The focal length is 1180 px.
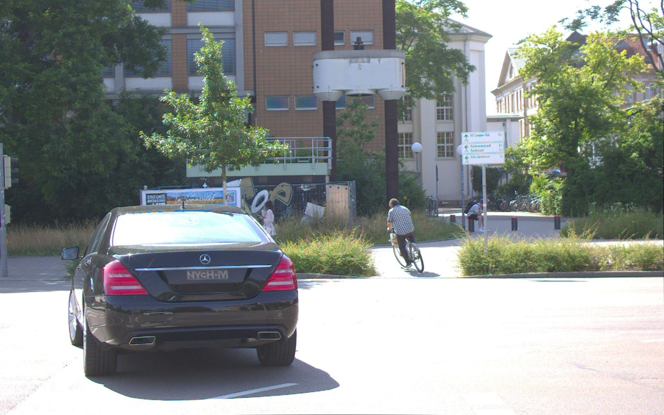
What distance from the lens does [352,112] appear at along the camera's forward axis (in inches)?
2161

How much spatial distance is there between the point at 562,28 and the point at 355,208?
3082 cm

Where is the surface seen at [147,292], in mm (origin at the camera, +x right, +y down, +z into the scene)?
(-1424, 690, 9254)

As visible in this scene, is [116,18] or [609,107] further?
[609,107]

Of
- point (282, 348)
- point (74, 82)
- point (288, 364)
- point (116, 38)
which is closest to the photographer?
point (282, 348)

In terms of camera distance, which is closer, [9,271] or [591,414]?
[591,414]

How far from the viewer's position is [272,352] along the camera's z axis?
32.3 feet

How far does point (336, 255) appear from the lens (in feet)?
93.1

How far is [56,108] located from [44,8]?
392 centimetres

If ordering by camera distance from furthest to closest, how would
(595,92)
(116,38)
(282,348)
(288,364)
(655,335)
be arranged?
(595,92) > (116,38) > (655,335) > (288,364) > (282,348)

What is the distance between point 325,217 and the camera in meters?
39.0

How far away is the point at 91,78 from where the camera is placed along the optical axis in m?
40.2

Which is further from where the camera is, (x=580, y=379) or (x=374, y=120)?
(x=374, y=120)

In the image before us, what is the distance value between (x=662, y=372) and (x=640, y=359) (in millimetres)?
1023

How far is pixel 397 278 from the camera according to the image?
27582 mm

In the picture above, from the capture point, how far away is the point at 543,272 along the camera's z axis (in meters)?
27.5

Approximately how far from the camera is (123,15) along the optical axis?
138 feet

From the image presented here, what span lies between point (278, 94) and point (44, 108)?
2795 centimetres

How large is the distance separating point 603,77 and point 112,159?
3549 cm

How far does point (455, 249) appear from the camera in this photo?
114 ft

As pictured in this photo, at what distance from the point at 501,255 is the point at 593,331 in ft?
45.6

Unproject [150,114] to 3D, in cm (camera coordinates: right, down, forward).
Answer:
(-752, -370, 4970)

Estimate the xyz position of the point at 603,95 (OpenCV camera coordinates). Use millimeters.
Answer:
(14624, -5691, 63220)
